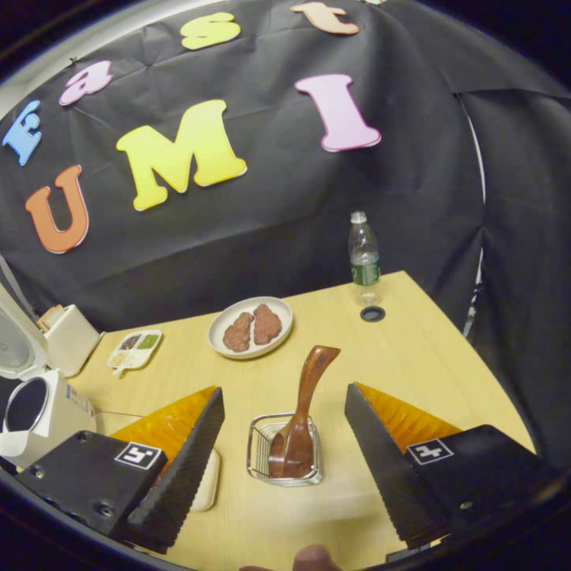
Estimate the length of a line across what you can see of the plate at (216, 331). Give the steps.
Actual size ≈ 20.7 cm
Edges: (208, 342), (292, 314)
Size in the image = √((292 − 208)² + (342 − 314)²) = 89 px
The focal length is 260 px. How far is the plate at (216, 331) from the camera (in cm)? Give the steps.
Depth = focal length × actual size ÷ size in the image = 260 × 20.7 ÷ 89 = 60.5 cm
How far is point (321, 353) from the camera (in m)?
0.25
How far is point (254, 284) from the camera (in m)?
0.77
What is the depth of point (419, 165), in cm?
59.9
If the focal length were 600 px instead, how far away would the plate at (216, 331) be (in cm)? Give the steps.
Depth = focal length × actual size ÷ size in the image = 600 × 20.7 ÷ 89 = 139.6 cm
